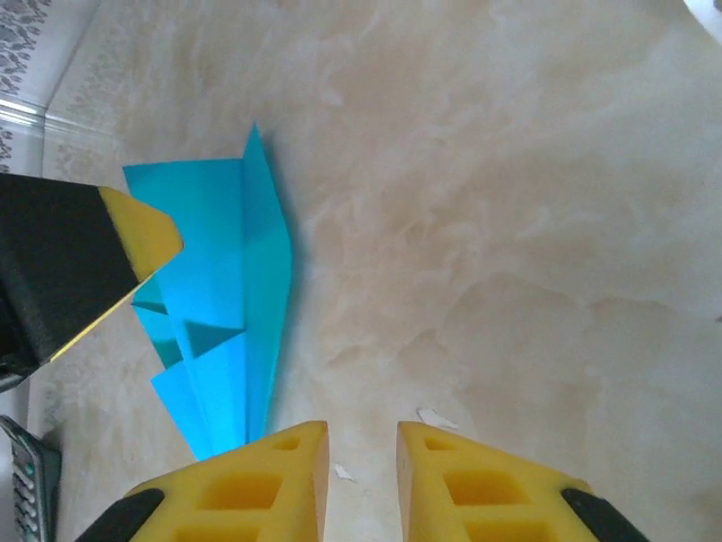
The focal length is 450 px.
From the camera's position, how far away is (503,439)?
0.448ft

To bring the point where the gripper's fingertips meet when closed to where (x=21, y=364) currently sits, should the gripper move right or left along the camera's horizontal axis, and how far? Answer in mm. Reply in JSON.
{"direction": "left", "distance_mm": 102}

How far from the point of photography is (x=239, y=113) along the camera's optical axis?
0.882ft

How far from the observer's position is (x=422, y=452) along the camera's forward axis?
2.97 inches

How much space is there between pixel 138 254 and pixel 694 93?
0.562 ft

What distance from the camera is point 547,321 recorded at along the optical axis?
13.0 centimetres

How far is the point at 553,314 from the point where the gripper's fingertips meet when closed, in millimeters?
70

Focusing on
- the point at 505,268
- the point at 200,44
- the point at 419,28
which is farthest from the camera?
the point at 200,44

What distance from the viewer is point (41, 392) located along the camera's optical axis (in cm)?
56.2

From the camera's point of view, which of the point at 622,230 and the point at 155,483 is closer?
the point at 155,483

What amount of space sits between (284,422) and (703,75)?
0.652ft

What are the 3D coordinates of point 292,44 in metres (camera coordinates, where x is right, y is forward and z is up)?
(-0.037, 0.236, 0.124)

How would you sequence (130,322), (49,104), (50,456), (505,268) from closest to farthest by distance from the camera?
(505,268) < (130,322) < (50,456) < (49,104)

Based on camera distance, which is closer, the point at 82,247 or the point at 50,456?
the point at 82,247

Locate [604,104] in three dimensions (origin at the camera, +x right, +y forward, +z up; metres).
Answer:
(0.069, 0.125, 0.049)

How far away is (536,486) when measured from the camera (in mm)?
65

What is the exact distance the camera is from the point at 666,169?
0.113 m

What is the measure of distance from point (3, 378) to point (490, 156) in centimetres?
16.4

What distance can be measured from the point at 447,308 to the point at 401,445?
0.246ft

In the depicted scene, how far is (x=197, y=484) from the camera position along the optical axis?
0.066m

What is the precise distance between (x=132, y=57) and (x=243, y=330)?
354 mm

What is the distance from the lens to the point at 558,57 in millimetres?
135

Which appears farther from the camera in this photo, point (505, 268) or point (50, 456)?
point (50, 456)

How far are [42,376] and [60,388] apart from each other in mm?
98

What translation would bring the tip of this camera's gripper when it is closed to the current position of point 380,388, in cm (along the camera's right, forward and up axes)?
(0.7, 7.9, -0.9)

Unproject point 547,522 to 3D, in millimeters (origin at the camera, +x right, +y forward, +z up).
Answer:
(24, 57, -32)

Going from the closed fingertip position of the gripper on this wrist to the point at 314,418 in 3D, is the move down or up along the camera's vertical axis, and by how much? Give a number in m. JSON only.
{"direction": "down", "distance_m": 0.028}
